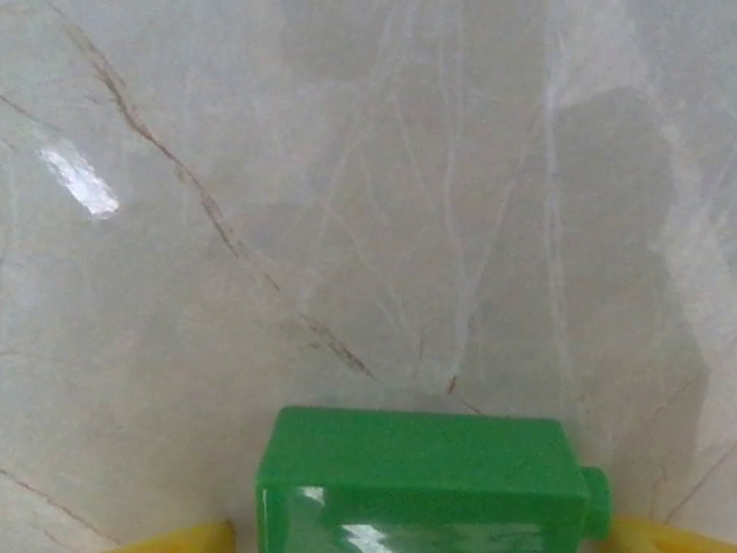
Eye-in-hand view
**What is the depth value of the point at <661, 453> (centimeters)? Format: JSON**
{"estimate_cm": 8.1}

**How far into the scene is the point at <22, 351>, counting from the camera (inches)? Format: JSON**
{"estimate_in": 3.2}

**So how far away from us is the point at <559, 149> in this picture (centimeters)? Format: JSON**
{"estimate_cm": 6.8}

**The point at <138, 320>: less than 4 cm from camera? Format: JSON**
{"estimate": false}

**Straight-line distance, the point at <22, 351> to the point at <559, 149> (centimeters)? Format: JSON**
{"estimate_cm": 7.2}

